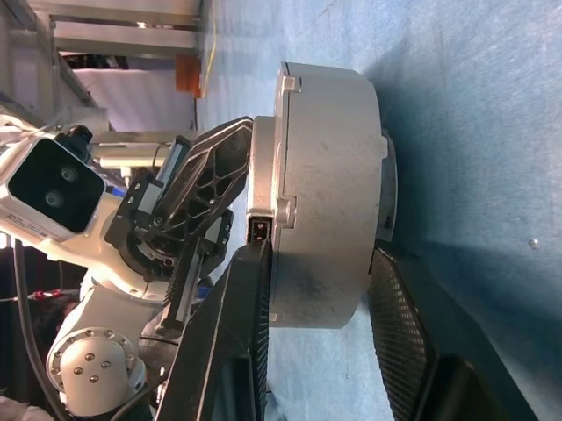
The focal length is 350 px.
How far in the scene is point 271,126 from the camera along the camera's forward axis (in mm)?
99

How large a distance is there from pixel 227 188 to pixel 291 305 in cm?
5.8

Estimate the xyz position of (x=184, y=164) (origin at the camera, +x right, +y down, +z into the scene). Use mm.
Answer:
(-36, -18, 135)

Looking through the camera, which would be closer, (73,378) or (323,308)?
(323,308)

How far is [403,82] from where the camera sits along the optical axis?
10.8 cm

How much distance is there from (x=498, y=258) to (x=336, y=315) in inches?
1.67

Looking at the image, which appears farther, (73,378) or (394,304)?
(73,378)

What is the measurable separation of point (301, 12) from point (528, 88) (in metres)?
0.15

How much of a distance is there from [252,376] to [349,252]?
3.8cm

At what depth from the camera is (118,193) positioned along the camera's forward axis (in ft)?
0.73

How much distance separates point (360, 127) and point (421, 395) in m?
0.06

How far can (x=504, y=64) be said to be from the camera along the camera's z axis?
7.4 cm

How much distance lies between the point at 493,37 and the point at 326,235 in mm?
58

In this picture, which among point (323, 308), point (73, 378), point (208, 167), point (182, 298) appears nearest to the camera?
point (323, 308)

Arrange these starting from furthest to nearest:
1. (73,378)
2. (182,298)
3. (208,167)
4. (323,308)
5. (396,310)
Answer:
(73,378)
(182,298)
(208,167)
(323,308)
(396,310)

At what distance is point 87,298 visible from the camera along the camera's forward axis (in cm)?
23.3

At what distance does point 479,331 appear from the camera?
6.1cm

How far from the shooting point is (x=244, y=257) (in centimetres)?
8.0

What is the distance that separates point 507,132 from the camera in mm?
75

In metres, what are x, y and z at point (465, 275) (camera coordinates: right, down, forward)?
(0.048, 0.017, 0.087)

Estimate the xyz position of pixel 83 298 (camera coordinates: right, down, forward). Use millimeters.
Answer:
(-134, 62, 240)

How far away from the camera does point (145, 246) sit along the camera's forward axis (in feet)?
0.59

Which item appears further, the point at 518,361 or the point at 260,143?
the point at 260,143
